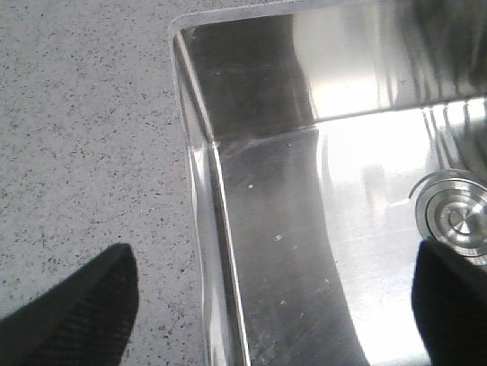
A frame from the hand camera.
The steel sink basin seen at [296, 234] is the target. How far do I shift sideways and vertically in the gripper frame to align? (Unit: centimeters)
right: 3.2, then down: 19.7

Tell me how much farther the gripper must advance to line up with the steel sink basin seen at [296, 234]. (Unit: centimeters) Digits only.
34.4

